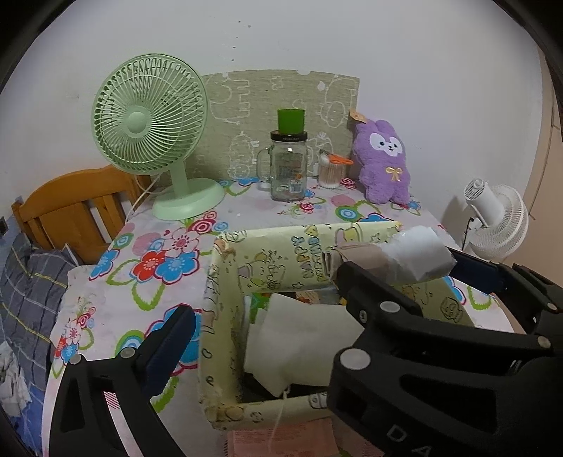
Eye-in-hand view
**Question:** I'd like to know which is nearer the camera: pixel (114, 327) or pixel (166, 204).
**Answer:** pixel (114, 327)

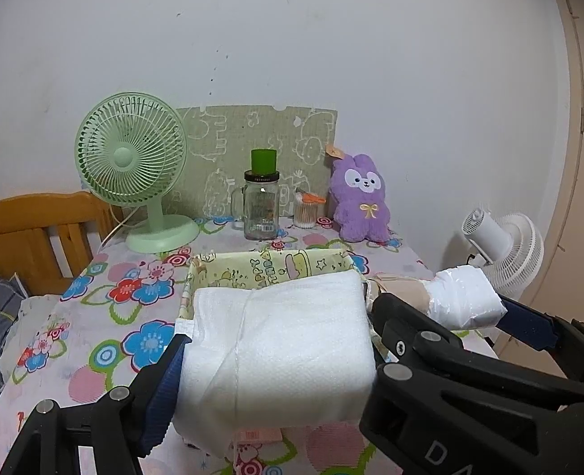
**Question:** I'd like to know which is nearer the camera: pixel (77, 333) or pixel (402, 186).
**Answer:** pixel (77, 333)

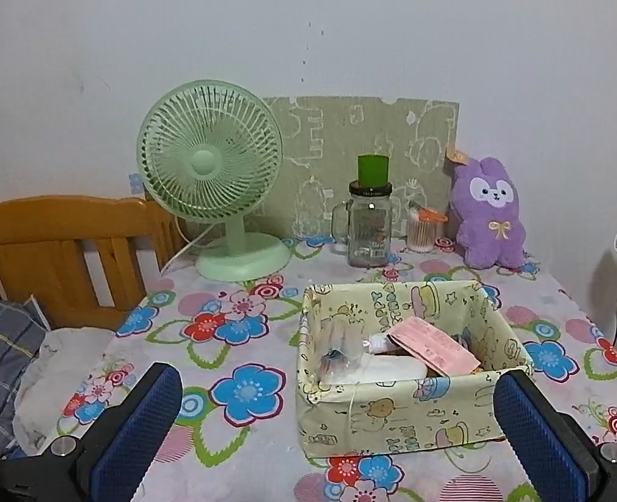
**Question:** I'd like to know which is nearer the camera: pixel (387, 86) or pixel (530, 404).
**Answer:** pixel (530, 404)

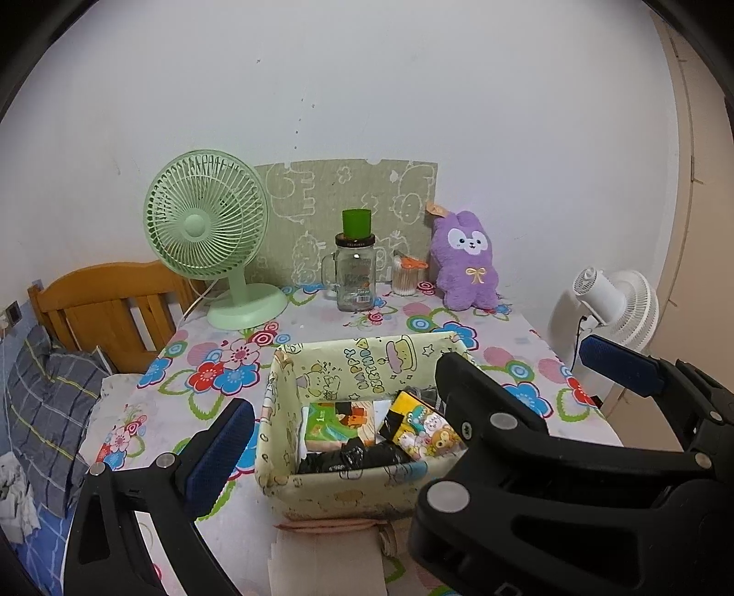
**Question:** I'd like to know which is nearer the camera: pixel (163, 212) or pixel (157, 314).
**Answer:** pixel (163, 212)

